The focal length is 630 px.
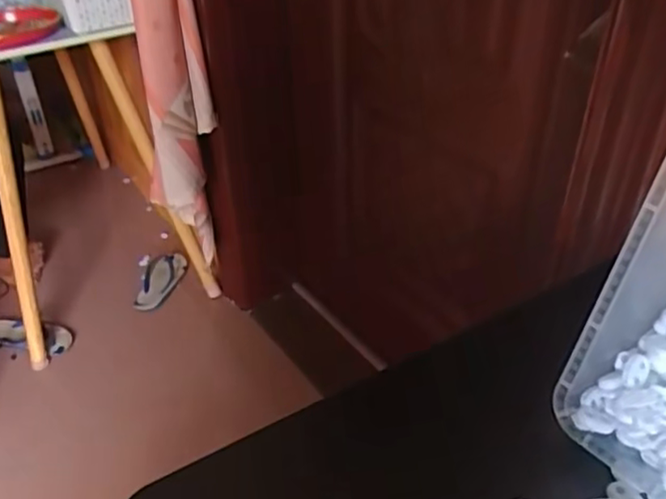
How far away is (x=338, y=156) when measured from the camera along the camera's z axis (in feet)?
4.58

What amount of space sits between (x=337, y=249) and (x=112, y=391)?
636 millimetres

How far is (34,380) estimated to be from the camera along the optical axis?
1.47 m

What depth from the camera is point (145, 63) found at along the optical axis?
1173 millimetres

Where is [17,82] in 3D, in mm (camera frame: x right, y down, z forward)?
(-1023, -540, 2005)

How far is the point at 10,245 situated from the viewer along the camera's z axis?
53.47 inches

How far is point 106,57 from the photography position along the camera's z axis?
1.28m

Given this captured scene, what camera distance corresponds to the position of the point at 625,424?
380mm

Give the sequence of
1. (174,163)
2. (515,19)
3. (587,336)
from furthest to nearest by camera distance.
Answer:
1. (174,163)
2. (515,19)
3. (587,336)

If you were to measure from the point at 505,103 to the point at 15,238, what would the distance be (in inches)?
41.50

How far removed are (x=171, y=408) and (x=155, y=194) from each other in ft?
1.65

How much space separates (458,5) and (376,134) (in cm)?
33.3

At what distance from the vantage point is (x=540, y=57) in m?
0.89

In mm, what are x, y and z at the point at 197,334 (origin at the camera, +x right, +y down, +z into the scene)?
(-346, 215, 1583)

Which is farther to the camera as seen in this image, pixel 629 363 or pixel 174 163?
pixel 174 163

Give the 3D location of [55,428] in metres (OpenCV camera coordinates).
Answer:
(-0.639, 0.411, 1.420)

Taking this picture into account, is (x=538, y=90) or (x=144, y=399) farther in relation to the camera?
(x=144, y=399)

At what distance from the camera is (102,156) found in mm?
2198

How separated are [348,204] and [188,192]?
369 mm

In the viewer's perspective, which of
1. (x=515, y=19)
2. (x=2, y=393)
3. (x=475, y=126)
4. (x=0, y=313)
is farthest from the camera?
(x=0, y=313)

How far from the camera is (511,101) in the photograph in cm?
100.4

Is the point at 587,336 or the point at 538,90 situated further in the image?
the point at 538,90

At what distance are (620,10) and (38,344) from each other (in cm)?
139.9
